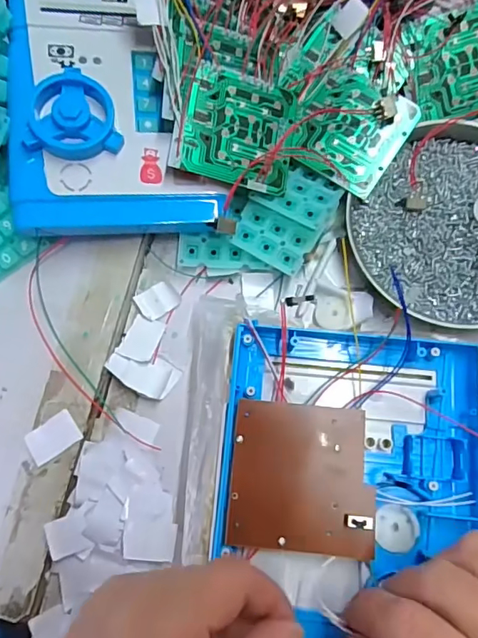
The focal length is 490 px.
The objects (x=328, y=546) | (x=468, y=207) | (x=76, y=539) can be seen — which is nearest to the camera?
(x=328, y=546)

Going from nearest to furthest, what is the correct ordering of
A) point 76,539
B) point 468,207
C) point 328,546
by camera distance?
point 328,546, point 76,539, point 468,207

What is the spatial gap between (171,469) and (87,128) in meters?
0.21

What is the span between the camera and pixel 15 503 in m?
0.28

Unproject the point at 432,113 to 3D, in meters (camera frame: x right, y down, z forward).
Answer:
(0.129, -0.137, 0.326)

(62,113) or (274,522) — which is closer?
(274,522)

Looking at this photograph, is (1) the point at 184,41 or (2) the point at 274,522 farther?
(1) the point at 184,41

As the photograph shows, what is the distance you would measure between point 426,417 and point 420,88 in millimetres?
214

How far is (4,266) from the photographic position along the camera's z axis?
1.016 feet

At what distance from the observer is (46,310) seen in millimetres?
307

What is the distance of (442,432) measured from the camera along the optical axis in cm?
26.2

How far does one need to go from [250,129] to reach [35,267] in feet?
0.53

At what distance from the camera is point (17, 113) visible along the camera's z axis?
11.42 inches

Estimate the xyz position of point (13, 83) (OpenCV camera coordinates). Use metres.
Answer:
(-0.136, -0.142, 0.295)

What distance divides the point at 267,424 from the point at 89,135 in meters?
0.20

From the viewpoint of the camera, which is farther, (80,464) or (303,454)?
(80,464)

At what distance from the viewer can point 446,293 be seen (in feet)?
1.02

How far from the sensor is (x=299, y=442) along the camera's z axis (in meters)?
0.26

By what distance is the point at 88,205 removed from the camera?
0.30 metres

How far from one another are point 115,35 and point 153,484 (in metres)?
0.28

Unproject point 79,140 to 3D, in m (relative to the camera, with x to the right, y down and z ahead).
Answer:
(-0.093, -0.104, 0.285)

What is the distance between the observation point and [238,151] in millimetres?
298
